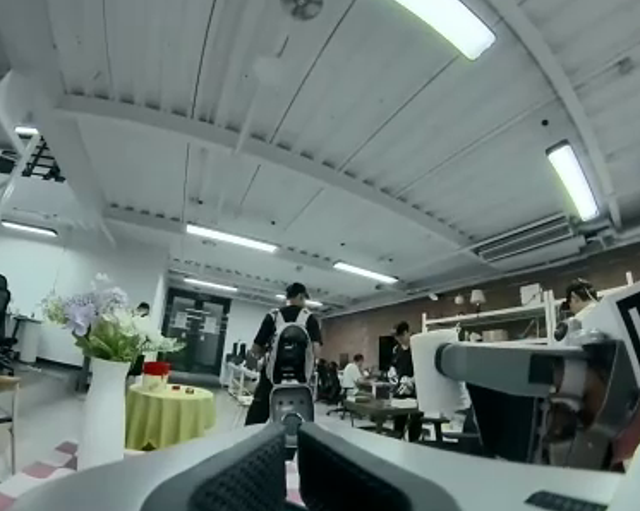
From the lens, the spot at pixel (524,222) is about 10.0 ft away.
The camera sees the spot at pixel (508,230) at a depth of 10.7 ft.
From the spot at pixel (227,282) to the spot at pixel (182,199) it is 6.0 ft.
